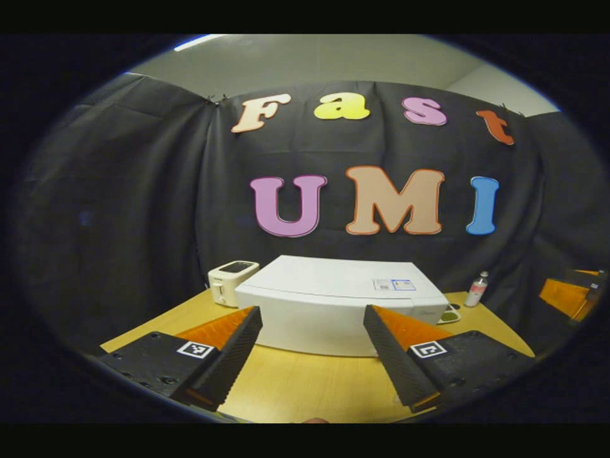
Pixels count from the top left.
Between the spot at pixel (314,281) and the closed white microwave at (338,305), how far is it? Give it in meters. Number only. 0.099
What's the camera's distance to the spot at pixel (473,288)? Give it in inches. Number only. 20.6
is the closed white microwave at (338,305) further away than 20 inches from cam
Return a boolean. False
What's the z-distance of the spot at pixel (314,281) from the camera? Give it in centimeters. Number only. 39.7
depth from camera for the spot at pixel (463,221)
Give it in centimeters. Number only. 57.7
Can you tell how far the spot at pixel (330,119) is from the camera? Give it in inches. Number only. 26.6
